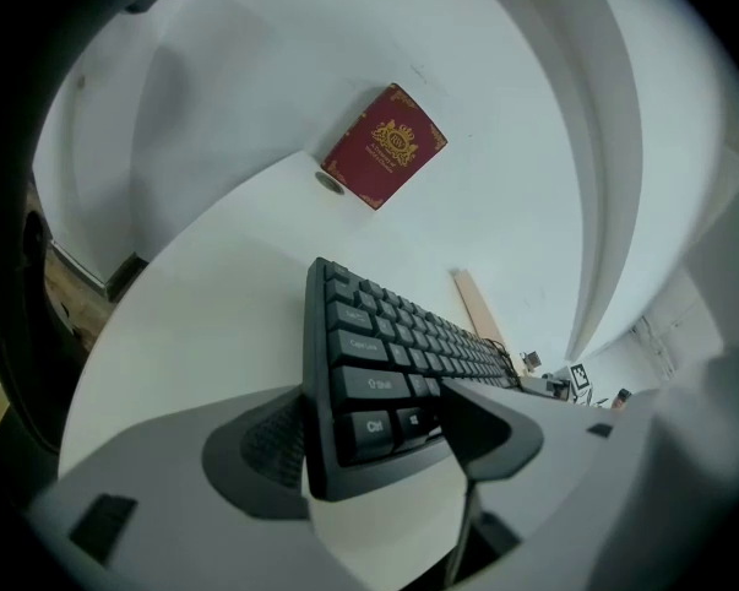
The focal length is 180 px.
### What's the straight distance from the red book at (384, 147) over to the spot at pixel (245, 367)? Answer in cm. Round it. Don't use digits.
forty-one centimetres

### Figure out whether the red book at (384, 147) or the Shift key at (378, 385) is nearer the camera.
the Shift key

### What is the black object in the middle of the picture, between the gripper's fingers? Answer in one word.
Keyboard

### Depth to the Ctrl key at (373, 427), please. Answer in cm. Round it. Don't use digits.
eight centimetres

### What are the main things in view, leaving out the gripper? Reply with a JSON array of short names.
["black keyboard", "dark red booklet with gold markings", "white table", "light brown strip", "black-and-white square marker"]

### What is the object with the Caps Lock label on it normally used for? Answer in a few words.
Typing on a computer

